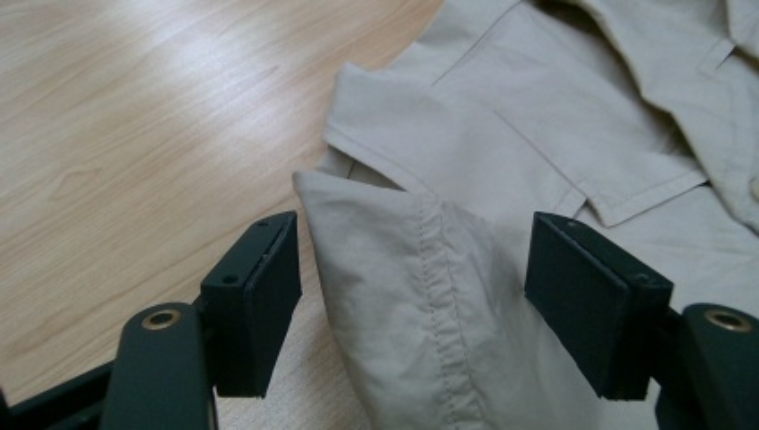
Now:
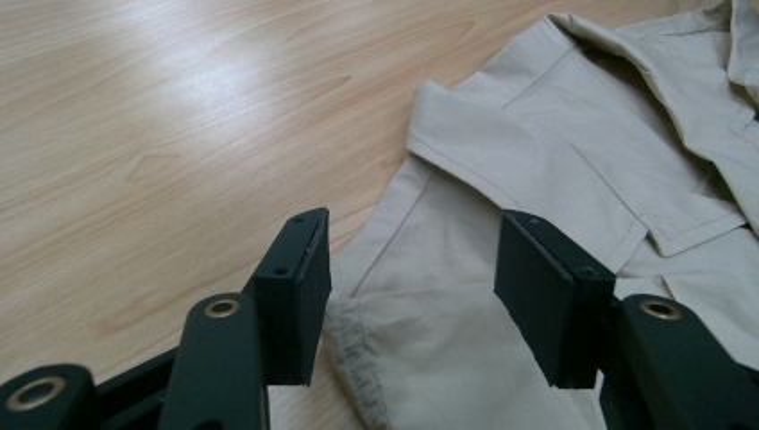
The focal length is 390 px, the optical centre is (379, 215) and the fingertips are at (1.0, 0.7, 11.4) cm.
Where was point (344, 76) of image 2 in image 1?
[273, 66]
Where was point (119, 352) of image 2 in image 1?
[25, 372]
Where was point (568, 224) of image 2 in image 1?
[486, 199]
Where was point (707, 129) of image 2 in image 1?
[671, 74]
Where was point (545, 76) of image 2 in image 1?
[485, 36]
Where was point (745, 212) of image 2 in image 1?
[706, 168]
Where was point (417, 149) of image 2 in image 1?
[330, 139]
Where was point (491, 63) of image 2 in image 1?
[426, 31]
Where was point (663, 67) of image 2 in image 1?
[623, 8]
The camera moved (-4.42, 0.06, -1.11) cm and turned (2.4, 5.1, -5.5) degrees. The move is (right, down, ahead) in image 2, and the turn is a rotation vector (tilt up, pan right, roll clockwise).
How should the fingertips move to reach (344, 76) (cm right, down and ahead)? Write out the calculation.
In image 1: (273, 66)
Lens distortion: small
Without the rotation = (273, 66) rotated by (-2.4, -5.1, 5.5) degrees = (251, 70)
Disparity in x = 251 - 344 = -93 px
Pixels from centre = 251 - 379 = -128 px
Depth = (focal length * move right - pixels from centre * move ahead) / disparity = (390 * (-4.42) - (-128) * (-1.11)) / (-93) = (-1723.8 - 142.08) / (-93) = -1865.88 / (-93) = 20.1 cm
Right of the camera = (x - centre x) * depth / focal length = (344 - 379) * 20.1 / 390 = -1.8 cm
Down from the camera = (y - centre y) * depth / focal length = (76 - 215) * 20.1 / 390 = -7.2 cm
Offset = (right, down, depth) - fingertips = (-1.8, -7.2, 20.1) - (1.0, 0.7, 11.4) = (-2.8, -7.9, 8.7) cm
Between the fingers? no
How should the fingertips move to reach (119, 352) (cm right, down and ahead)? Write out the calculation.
In image 1: (25, 372)
Lens distortion: small
Without the rotation = (25, 372) rotated by (-2.4, -5.1, 5.5) degrees = (-68, 367)
Disparity in x = -68 - 119 = -187 px
Pixels from centre = -68 - 379 = -447 px
Depth = (focal length * move right - pixels from centre * move ahead) / disparity = (390 * (-4.42) - (-447) * (-1.11)) / (-187) = (-1723.8 - 496.17) / (-187) = -2219.97 / (-187) = 11.9 cm
Right of the camera = (x - centre x) * depth / focal length = (119 - 379) * 11.9 / 390 = -7.9 cm
Down from the camera = (y - centre y) * depth / focal length = (352 - 215) * 11.9 / 390 = 4.2 cm
Offset = (right, down, depth) - fingertips = (-7.9, 4.2, 11.9) - (1.0, 0.7, 11.4) = (-8.9, 3.5, 0.5) cm
Between the fingers? no
